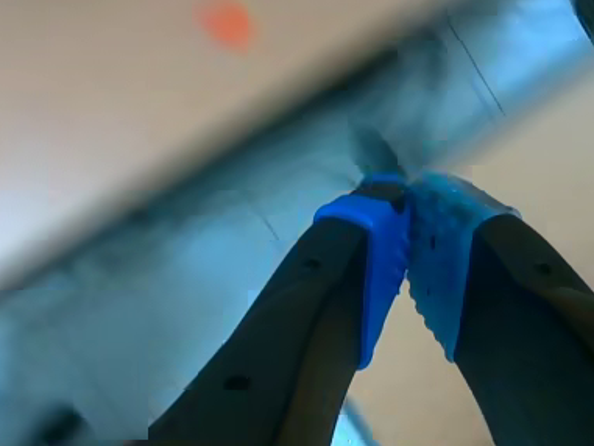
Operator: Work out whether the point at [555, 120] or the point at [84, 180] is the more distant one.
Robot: The point at [84, 180] is the farther one.
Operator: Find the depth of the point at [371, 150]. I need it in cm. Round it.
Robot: Depth: 35 centimetres.
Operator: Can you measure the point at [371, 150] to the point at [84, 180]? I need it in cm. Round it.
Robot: Approximately 17 centimetres.
